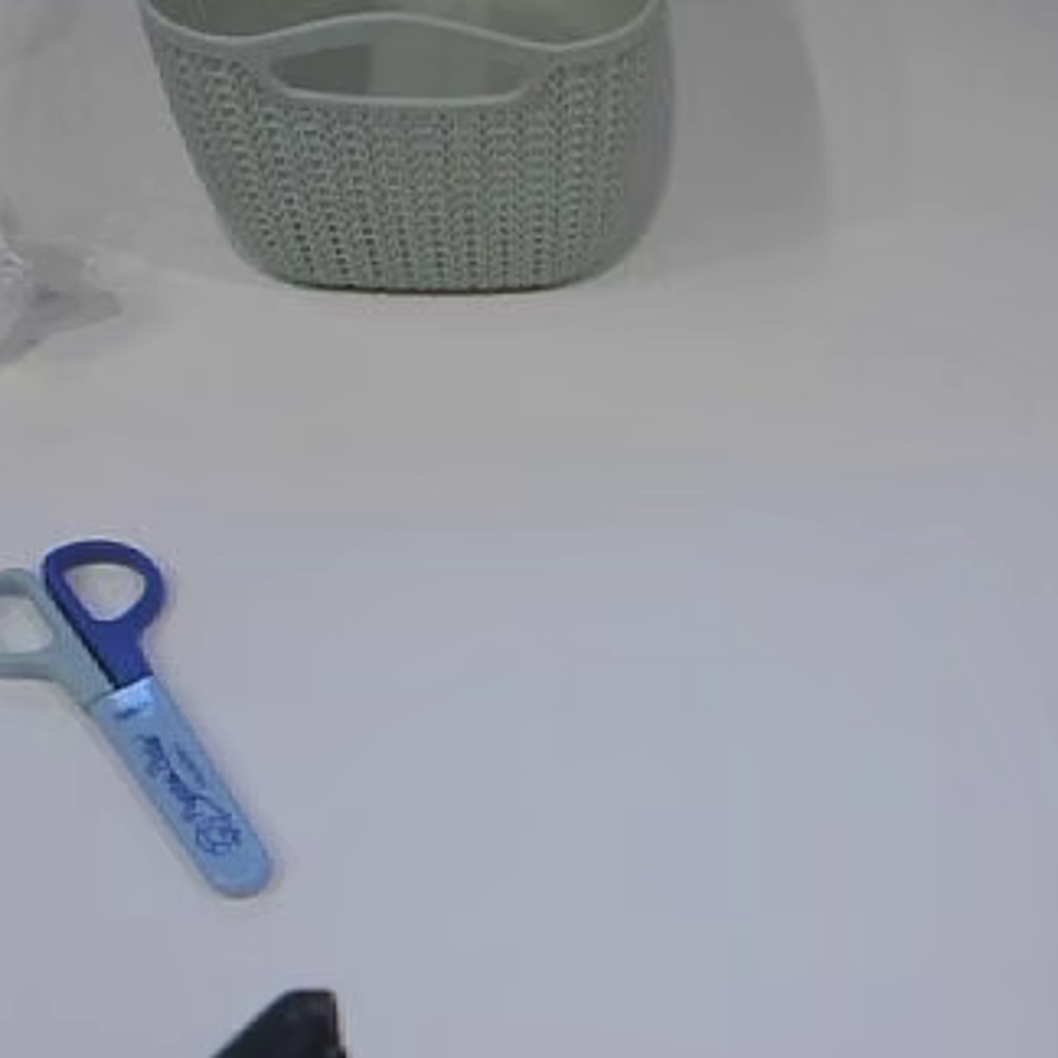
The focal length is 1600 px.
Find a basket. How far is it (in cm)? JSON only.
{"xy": [390, 128], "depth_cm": 45.7}
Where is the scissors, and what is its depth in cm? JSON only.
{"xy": [93, 657], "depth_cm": 41.3}
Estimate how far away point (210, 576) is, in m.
0.441
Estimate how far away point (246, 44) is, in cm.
43.3
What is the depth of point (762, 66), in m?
0.609
